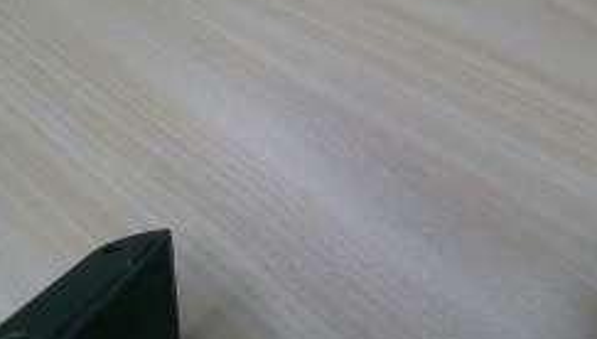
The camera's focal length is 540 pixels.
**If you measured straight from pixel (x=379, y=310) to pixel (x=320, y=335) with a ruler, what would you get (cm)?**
Roughly 1.2 cm.

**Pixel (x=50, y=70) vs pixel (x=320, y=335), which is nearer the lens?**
Pixel (x=320, y=335).

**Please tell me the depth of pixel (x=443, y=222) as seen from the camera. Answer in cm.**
Roughly 11.0 cm.

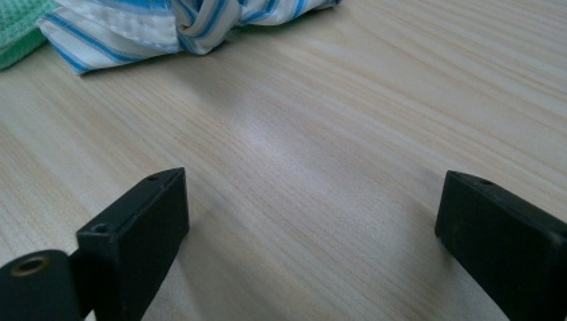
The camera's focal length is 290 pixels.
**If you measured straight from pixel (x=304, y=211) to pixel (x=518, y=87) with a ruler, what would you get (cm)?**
Roughly 11.6 cm.

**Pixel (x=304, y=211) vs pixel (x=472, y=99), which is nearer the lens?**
Pixel (x=304, y=211).

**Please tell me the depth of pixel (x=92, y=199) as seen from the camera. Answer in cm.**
Roughly 10.7 cm.

